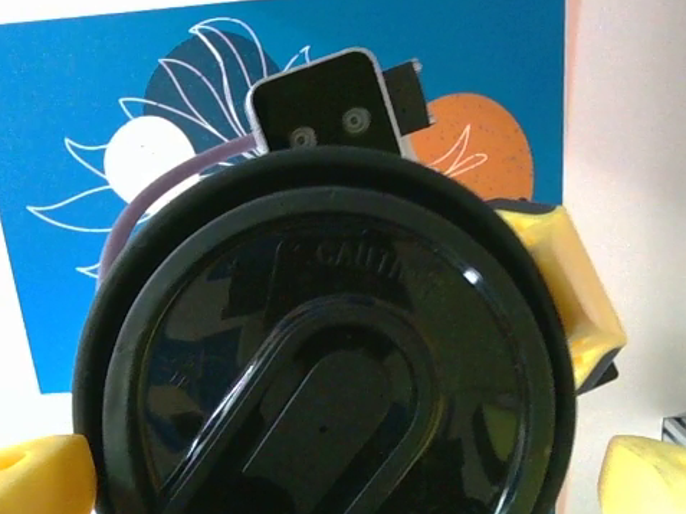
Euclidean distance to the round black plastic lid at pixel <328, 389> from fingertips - 0.019m
